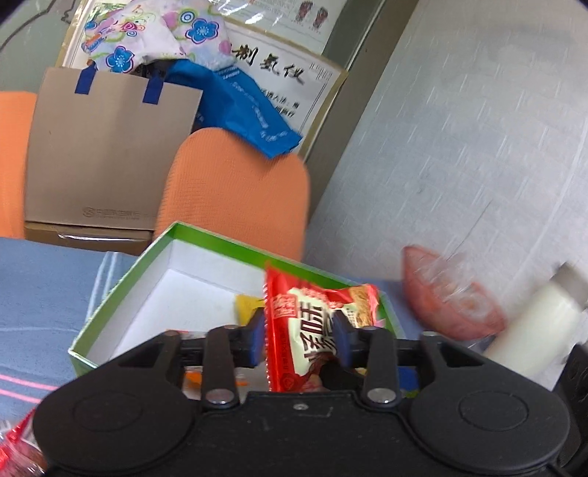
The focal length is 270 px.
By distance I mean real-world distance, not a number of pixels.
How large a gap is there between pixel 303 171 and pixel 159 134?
0.361m

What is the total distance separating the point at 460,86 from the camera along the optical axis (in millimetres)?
579

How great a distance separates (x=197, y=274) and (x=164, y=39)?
1.849 ft

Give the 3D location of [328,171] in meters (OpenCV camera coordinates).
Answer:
(0.101, -0.304, 1.030)

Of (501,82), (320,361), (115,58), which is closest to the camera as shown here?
(320,361)

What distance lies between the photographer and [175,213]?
51.1cm

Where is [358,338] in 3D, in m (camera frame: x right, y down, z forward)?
(0.023, 0.036, 0.104)

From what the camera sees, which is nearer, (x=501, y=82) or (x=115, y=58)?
(x=115, y=58)

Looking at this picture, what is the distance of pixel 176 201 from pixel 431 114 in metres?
0.723

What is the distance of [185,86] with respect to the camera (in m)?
0.507

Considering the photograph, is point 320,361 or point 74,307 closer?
point 320,361

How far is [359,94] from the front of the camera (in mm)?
874

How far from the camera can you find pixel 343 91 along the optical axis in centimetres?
85.0

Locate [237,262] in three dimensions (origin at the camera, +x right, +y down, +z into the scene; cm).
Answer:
(-7.5, 1.5, 31.1)

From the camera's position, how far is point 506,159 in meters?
0.483

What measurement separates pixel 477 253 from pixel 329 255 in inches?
21.82

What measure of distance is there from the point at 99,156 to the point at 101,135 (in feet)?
0.155

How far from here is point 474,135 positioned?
55.7 cm

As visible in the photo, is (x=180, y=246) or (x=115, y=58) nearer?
(x=180, y=246)

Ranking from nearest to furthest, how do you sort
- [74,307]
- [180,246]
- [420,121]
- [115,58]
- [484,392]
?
1. [484,392]
2. [74,307]
3. [180,246]
4. [115,58]
5. [420,121]

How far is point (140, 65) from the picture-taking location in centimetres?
42.3

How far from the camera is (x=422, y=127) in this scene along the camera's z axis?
0.697 m

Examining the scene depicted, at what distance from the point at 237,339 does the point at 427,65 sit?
0.958 meters
